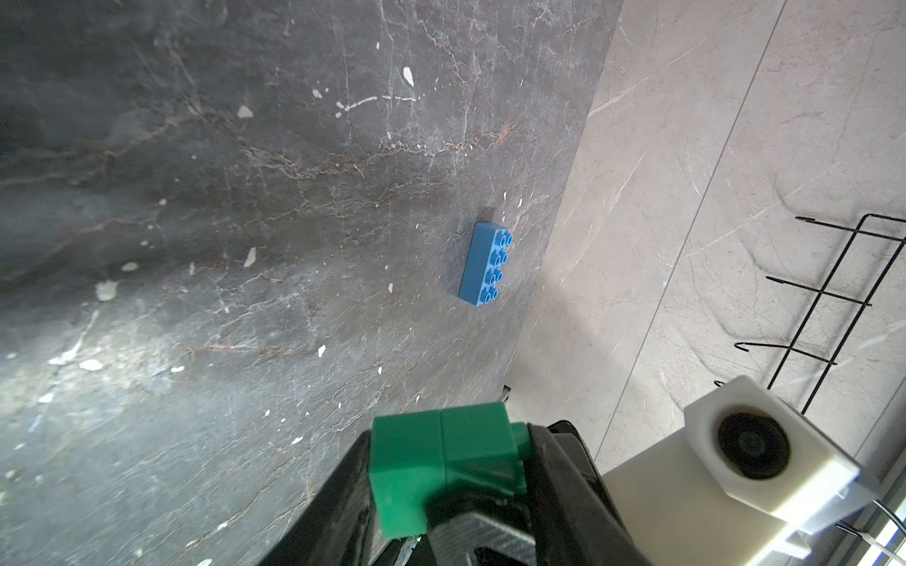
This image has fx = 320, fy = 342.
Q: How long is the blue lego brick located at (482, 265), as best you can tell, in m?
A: 0.065
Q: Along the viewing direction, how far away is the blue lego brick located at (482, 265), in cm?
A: 25.6
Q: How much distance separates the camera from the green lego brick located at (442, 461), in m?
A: 0.074
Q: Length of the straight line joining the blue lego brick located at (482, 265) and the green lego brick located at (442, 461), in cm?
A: 19.0
